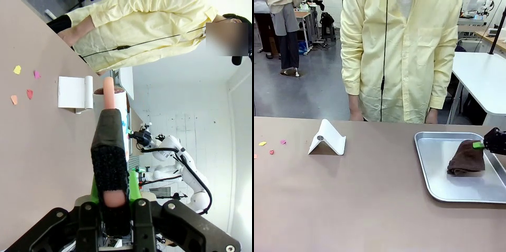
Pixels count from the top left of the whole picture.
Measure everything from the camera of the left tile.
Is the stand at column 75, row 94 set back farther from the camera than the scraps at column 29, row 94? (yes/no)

Yes

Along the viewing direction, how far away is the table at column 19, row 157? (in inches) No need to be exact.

It's 15 in away.

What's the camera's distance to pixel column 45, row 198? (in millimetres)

It's 461 mm away.

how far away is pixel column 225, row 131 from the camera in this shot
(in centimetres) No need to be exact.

Looks like 357 cm.

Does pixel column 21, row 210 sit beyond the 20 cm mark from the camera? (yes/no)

Yes

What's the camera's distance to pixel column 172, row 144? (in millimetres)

About 1174 mm from the camera.

